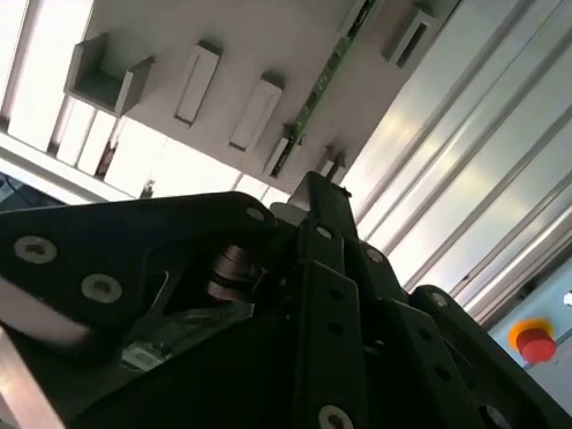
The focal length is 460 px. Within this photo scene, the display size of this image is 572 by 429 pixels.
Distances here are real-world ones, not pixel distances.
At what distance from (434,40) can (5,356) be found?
0.309m

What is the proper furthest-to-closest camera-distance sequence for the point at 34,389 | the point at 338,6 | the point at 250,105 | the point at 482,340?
the point at 250,105, the point at 338,6, the point at 482,340, the point at 34,389

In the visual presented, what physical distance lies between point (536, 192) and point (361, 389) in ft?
1.122

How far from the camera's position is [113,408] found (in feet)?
0.199

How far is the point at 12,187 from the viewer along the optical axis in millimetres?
1289

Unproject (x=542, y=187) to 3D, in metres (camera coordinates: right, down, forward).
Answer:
(0.201, -0.021, 0.354)

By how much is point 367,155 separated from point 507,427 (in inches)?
10.60

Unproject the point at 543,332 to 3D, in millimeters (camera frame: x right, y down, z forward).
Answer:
(214, 98, 372)

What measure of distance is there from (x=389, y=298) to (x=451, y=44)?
0.828ft

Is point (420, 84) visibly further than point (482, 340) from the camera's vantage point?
Yes

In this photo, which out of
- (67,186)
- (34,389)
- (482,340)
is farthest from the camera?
(67,186)

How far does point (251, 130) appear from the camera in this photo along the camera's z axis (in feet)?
1.077

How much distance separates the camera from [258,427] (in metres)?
0.067

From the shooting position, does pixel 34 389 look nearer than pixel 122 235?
Yes

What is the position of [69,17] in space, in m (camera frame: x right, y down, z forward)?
(-0.147, -0.134, 0.313)

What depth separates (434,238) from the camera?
1.258 ft

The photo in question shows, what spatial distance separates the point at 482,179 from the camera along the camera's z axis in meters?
0.354

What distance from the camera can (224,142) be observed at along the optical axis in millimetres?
343

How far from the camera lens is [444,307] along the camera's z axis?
0.397ft

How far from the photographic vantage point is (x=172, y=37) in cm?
30.9

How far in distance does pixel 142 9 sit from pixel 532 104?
276 mm

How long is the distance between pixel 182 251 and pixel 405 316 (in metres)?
0.051

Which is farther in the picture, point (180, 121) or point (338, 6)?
point (180, 121)
